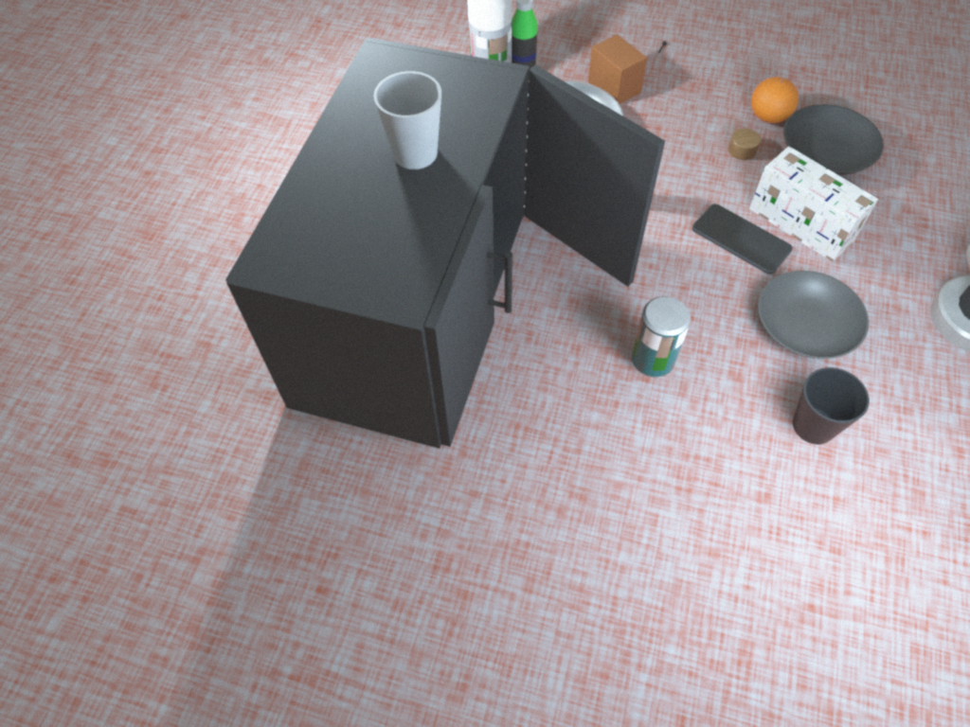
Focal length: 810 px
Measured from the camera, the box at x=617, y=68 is 4.8 feet away.
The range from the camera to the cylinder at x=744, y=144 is 4.6 feet.
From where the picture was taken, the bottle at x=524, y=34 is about 4.8 feet away.
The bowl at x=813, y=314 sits 4.1 feet from the camera.
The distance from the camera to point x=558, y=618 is 3.4 feet.
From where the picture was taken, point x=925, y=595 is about 3.4 feet away.
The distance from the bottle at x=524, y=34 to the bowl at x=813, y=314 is 2.3 feet.
